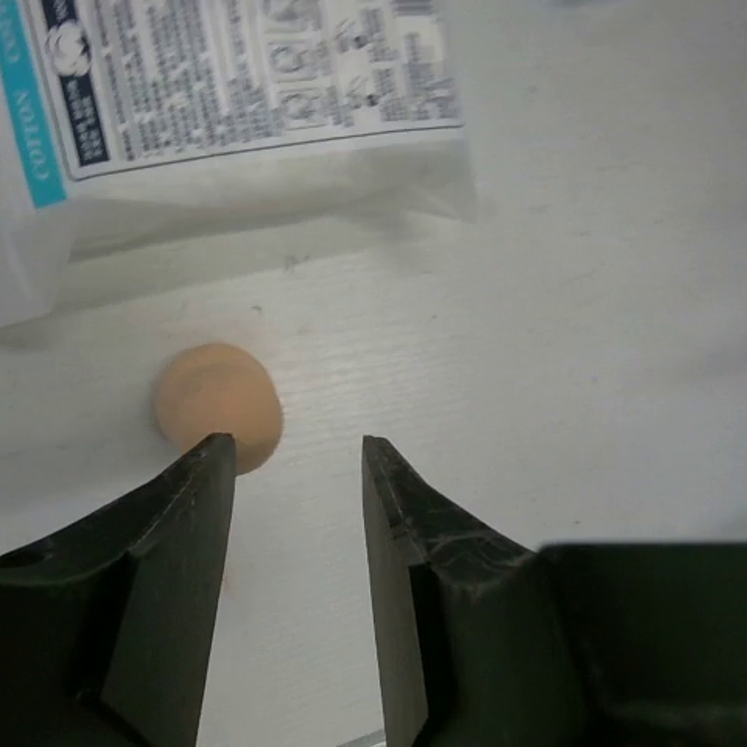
Q1. Distance of the tan egg-shaped sponge from the lens?
1. 11.0 in
2. 7.0 in
A1. 2. 7.0 in

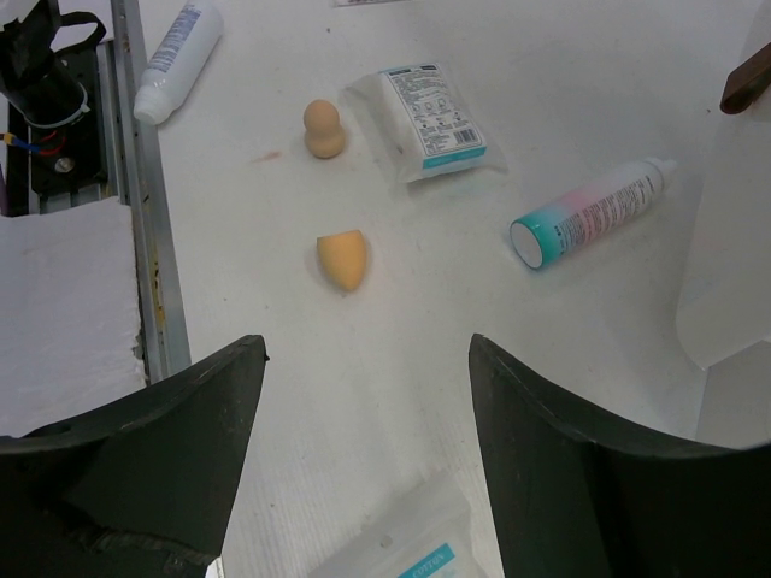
Q2. Distance of the bottle located at (587, 211) from the lens?
1. 14.6 in
2. 7.7 in
A2. 1. 14.6 in

